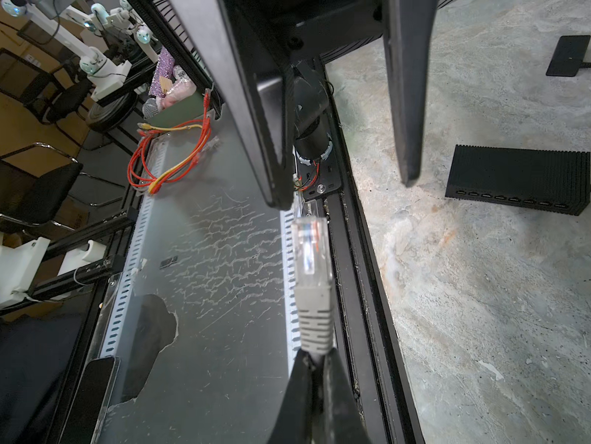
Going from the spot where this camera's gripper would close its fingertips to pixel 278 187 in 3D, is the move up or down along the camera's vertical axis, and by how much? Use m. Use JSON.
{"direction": "up", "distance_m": 0.060}

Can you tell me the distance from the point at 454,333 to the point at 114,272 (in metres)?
0.632

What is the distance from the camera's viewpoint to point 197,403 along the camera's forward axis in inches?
14.34

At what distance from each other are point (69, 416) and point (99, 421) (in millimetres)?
70

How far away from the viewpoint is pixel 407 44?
58 mm

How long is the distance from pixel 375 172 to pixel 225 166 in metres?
0.334

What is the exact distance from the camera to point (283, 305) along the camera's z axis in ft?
1.207

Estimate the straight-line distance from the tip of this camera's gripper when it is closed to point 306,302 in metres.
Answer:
0.028

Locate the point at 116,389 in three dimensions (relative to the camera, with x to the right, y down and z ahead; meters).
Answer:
(-0.287, 0.254, 0.437)

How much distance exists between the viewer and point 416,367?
27.0cm

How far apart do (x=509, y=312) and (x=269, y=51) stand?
32.6cm

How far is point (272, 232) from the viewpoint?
0.433m

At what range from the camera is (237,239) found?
461mm

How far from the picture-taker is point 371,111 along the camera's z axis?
46.1cm

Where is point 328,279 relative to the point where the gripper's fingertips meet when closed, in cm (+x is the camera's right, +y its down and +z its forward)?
(0.4, -3.1, -1.4)

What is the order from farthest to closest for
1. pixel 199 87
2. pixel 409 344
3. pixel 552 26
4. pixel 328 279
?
1. pixel 199 87
2. pixel 552 26
3. pixel 409 344
4. pixel 328 279

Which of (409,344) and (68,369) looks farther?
(68,369)

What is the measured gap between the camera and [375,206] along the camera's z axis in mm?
375

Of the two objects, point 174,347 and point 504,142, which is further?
point 174,347

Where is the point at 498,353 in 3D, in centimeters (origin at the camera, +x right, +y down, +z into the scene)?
(21.1, 12.8, 24.3)

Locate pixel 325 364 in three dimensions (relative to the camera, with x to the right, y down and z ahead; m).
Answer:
(0.010, 0.043, 0.081)

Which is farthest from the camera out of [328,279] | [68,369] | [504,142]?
[68,369]

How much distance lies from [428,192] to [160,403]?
489 millimetres

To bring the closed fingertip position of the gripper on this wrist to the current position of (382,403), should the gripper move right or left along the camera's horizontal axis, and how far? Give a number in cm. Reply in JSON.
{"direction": "right", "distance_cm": 8.9}

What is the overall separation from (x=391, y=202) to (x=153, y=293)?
1.494 feet

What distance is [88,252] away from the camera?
609 millimetres

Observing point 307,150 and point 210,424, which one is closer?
point 210,424
